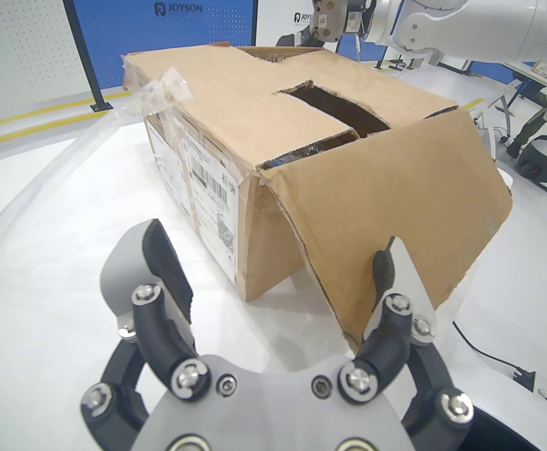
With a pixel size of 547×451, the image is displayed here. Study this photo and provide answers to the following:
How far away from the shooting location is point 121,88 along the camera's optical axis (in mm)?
1811

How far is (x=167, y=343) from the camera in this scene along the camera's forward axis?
0.222ft

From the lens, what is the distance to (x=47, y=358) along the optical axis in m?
0.179

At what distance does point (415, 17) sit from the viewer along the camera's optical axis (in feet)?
0.960

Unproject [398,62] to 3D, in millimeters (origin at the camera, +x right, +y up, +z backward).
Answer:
(2338, 3065, -4105)

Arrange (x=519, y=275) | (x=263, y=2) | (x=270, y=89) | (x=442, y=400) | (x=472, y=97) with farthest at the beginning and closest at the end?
1. (x=472, y=97)
2. (x=263, y=2)
3. (x=519, y=275)
4. (x=270, y=89)
5. (x=442, y=400)

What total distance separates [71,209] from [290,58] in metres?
0.376

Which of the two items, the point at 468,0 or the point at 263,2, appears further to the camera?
the point at 263,2

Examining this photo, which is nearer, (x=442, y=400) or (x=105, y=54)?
(x=442, y=400)

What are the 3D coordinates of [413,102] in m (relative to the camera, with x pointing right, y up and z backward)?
(0.162, 0.143, -0.258)

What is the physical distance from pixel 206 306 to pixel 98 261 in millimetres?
137

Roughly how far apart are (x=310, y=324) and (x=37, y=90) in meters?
2.406

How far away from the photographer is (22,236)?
0.829ft

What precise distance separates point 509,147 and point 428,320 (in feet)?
10.284

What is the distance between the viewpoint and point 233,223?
0.164 m

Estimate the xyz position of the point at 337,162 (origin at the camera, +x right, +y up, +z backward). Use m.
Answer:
(0.038, 0.037, -0.133)

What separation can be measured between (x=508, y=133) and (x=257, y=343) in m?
3.464

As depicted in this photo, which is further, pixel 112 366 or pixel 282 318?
pixel 282 318

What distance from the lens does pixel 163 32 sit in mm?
1716

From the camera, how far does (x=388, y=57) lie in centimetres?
396.8

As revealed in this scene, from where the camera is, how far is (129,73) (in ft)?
0.720

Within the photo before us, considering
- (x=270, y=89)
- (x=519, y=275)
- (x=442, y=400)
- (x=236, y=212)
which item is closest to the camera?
(x=442, y=400)

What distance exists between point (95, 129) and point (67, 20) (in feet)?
6.914
